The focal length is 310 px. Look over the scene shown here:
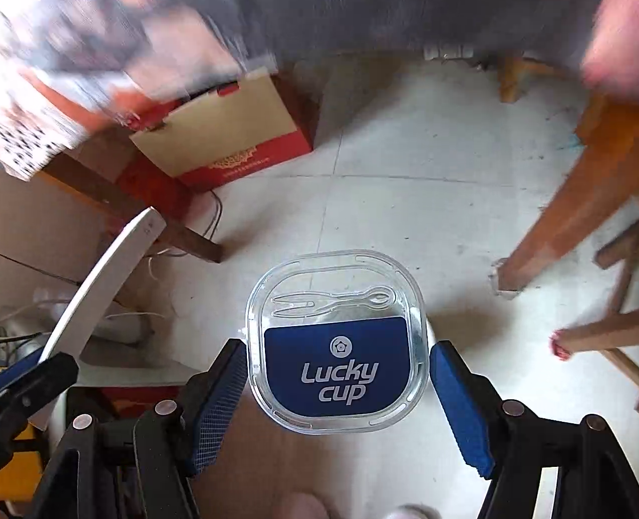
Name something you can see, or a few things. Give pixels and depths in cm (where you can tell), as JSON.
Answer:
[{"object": "container", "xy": [339, 343], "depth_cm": 10.8}, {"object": "white box", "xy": [104, 278]}]

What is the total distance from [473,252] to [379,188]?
24.5 cm

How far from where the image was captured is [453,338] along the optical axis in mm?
520

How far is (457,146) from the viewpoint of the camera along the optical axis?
24.72 inches

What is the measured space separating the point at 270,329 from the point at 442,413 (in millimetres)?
510

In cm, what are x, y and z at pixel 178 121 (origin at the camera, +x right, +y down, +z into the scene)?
(-29.1, -28.3, 54.1)

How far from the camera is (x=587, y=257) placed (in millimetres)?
464

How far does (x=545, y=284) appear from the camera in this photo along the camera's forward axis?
48.6cm

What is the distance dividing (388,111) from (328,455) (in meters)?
0.805

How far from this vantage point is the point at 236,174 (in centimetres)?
75.7

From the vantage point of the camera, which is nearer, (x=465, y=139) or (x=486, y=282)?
(x=486, y=282)

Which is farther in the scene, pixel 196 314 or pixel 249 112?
pixel 196 314

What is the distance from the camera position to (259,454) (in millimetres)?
565

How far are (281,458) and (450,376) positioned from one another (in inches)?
23.97

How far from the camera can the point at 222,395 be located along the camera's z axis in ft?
0.291

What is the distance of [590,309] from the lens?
1.427 ft

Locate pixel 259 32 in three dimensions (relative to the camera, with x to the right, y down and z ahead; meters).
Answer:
(-0.025, -0.090, 0.097)

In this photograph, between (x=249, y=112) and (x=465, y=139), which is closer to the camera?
(x=249, y=112)
